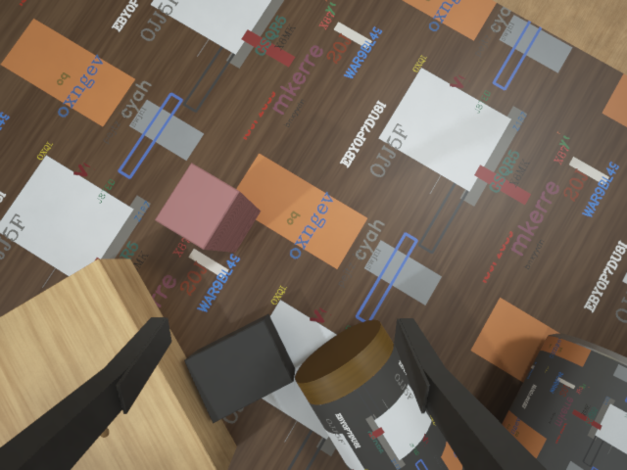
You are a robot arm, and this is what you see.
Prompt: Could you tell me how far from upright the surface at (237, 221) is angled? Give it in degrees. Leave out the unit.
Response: 0

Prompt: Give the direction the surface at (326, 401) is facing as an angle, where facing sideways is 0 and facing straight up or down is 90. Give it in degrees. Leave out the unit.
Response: 55

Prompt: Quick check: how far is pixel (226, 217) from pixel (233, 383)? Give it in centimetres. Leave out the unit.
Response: 11.9

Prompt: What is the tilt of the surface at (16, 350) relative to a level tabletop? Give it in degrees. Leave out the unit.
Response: 0

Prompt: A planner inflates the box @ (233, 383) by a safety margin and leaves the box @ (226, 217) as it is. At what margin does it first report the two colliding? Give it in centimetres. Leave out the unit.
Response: 5.5

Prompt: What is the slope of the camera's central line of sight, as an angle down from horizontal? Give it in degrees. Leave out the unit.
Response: 86

